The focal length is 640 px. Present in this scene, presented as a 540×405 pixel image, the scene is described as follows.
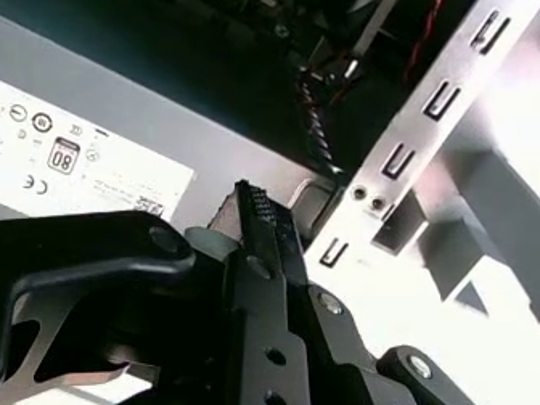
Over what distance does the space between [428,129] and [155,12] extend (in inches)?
6.59

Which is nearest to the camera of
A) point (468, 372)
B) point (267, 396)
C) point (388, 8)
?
point (267, 396)

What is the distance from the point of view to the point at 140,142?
212mm

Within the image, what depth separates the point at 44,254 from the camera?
0.310ft

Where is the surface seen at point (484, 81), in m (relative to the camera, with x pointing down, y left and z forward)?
(-0.034, -0.061, 0.194)

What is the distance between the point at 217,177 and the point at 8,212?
0.077 meters

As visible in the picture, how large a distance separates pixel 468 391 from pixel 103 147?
368 millimetres

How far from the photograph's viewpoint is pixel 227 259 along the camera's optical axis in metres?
0.125

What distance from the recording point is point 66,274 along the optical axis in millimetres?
94

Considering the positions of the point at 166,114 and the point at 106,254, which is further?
the point at 166,114

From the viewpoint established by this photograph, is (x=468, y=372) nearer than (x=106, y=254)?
No

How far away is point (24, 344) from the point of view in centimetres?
9.2

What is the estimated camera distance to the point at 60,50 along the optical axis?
19.8 cm

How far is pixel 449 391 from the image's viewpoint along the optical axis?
0.376 feet

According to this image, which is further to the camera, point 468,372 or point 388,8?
point 468,372

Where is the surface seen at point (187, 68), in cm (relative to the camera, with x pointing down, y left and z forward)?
(-5.2, 3.3, 25.1)

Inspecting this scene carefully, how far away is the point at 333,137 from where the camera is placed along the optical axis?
0.262 metres

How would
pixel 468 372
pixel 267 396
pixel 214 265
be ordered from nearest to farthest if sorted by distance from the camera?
pixel 267 396
pixel 214 265
pixel 468 372

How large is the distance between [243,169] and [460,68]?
2.90 inches

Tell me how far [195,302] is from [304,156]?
121 mm

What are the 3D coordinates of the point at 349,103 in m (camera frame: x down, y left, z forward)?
(-0.041, -0.032, 0.276)

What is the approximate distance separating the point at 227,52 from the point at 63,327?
23.4cm

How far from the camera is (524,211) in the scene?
32.9cm
